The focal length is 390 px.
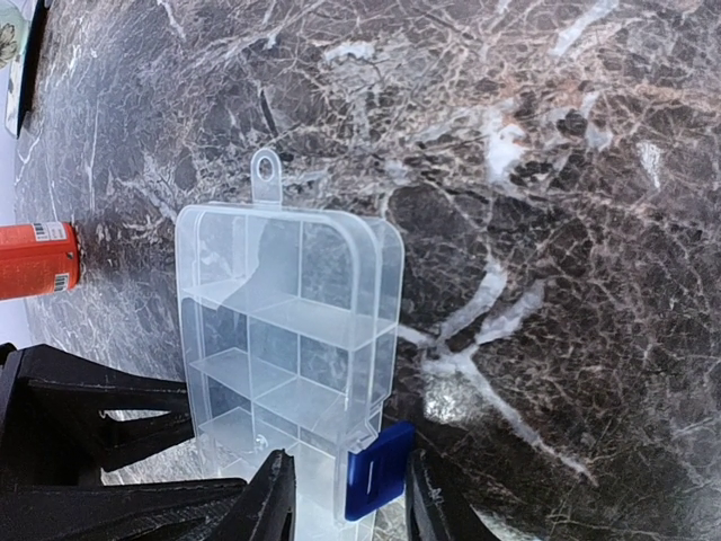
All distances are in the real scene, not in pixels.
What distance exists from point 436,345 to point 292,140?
6.7 centimetres

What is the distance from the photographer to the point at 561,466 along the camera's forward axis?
0.073 metres

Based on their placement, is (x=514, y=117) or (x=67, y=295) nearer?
(x=514, y=117)

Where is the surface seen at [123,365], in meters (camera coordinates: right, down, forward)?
(-0.142, 0.059, 0.209)

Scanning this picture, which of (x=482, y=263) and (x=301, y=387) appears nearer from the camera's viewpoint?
(x=482, y=263)

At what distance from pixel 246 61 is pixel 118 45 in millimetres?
128

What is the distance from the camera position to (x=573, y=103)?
6.2 centimetres

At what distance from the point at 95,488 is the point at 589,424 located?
12.7 cm

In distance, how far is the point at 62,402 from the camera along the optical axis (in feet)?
0.351

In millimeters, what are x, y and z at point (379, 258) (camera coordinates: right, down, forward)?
(6, -3, 85)

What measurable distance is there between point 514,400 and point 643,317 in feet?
0.111

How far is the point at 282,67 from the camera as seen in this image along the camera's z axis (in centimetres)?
10.1

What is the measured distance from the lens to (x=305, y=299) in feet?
0.336

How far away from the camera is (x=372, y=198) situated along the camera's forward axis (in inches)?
3.61

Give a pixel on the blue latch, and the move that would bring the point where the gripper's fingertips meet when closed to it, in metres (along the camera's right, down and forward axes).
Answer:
(376, 472), offset (0.006, -0.003, -0.009)

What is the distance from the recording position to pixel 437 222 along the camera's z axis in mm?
83

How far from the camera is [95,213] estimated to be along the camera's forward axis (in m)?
0.203

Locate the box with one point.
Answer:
(286, 327)
